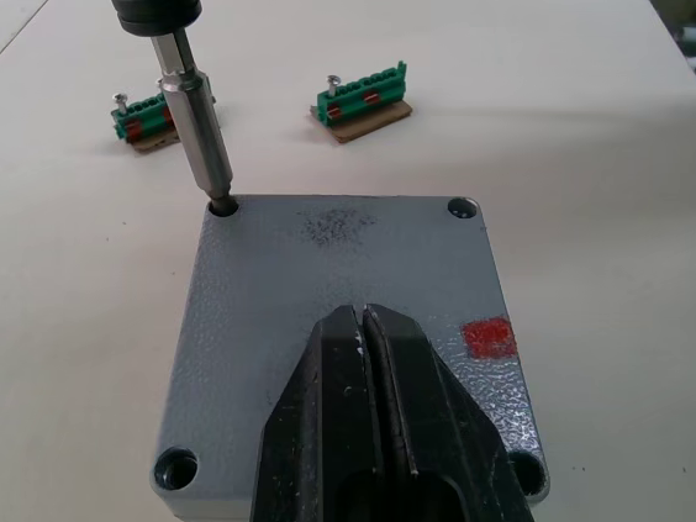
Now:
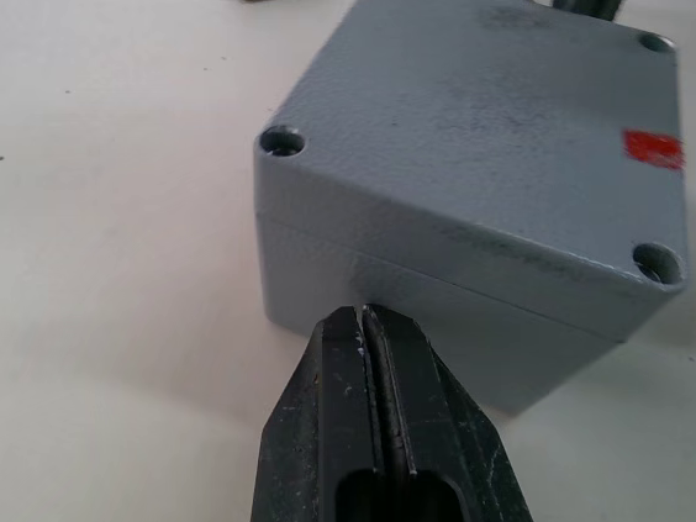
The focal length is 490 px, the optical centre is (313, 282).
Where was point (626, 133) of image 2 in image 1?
[465, 330]
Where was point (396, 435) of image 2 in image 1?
on the gripper
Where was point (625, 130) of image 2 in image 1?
[463, 325]
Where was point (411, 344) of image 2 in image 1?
on the gripper
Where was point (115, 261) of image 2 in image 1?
[38, 466]
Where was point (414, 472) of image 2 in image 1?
on the gripper
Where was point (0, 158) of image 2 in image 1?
out of view
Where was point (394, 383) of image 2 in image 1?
on the gripper
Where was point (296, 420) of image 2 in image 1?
on the gripper
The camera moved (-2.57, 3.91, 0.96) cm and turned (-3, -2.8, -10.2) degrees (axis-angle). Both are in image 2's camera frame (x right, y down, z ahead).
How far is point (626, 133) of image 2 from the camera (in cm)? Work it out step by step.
Same point in image 1: (465, 330)
Lens distortion: small
With the camera's turn undone = (465, 330) rotated by (3, 2.8, 10.2) degrees = (482, 333)
Parallax in y = 333 - 133 = 200 px
Pixels from centre = 333 - 282 = 51 px
Depth = (focal length · move down - pixels from centre · move ahead) / parallax = (490 · 3.91 - 51 · 0.96) / 200 = (1915.9 - 48.96) / 200 = 1866.94 / 200 = 9.3 cm
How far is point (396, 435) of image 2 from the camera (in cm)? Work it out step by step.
Same point in image 1: it moves with the camera, so can't triangulate
Depth ≈ 6.0 cm
